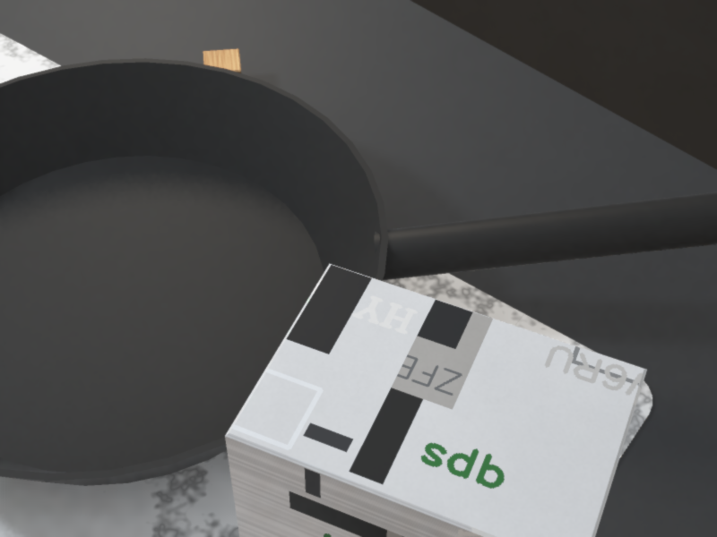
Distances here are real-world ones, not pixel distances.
Euclidean the spot at pixel (469,300)–the spot at pixel (659,212) = 9.7 centimetres
the spot at pixel (455,430) distance to camera = 25.8 centimetres
the spot at pixel (112,157) camera range = 54.6 centimetres
the spot at pixel (601,473) distance from viewpoint = 25.1 centimetres
foreground pick, the spot at pixel (190,180) vs the spot at pixel (659,212) = The spot at pixel (659,212)
the spot at pixel (234,300) distance from viewpoint = 48.4 centimetres
measured depth of the spot at pixel (469,300) = 49.2 centimetres
